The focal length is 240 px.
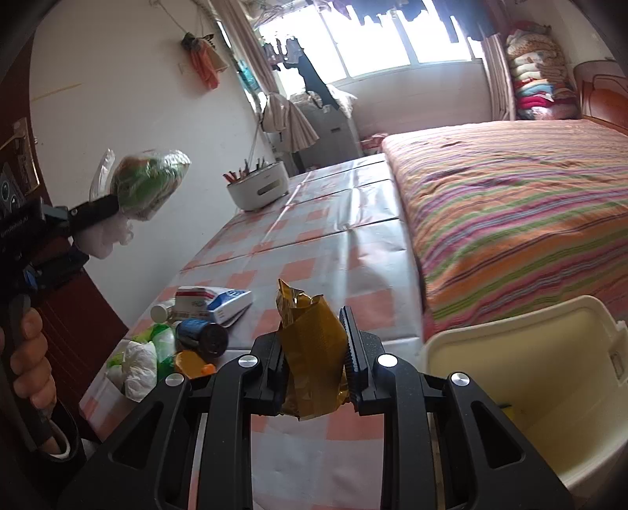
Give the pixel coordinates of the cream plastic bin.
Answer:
(542,392)

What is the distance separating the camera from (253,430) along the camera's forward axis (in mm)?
168

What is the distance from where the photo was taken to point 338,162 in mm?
2137

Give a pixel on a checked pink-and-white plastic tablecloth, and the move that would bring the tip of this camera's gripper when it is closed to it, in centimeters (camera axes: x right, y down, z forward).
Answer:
(330, 251), offset (2.2, -4.6, 26.6)

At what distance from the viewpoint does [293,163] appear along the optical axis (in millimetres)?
2035

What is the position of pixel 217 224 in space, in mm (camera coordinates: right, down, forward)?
(-455, -154, 1048)

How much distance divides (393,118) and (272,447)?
9.293ft

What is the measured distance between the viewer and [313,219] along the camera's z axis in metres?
0.550

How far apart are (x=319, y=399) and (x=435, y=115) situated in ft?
9.548

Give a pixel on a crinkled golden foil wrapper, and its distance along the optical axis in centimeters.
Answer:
[314,349], 8.5 centimeters

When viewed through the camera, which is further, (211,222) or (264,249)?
(211,222)

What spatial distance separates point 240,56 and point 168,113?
3.295ft

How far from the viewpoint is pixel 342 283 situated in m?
0.312

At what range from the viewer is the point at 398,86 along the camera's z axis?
6.645 feet

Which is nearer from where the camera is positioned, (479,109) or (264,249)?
(264,249)

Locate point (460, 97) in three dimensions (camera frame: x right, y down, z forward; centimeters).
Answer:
(161.3, -178.7, 188.0)

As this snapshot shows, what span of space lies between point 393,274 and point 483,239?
13.9 cm

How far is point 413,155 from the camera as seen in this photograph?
2.535 ft

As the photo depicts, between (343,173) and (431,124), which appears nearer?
(343,173)

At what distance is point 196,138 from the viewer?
949 millimetres
